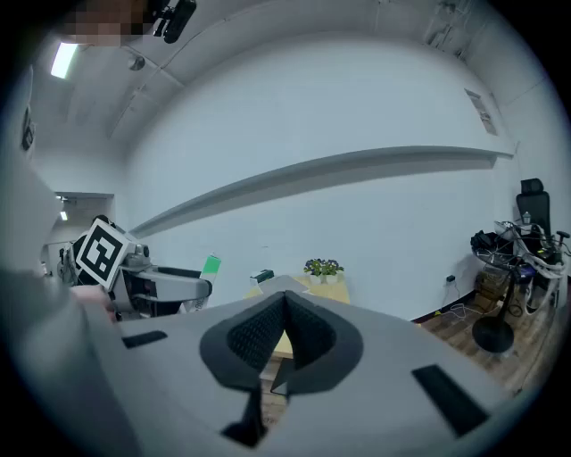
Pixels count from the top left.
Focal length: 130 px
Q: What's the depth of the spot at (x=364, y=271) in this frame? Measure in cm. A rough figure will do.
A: 86 cm
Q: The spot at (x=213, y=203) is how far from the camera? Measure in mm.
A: 1074 mm
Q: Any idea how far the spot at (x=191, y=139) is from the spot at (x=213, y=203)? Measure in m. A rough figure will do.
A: 0.62 m
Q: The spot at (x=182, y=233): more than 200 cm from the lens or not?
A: no
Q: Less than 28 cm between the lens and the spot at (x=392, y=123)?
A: no
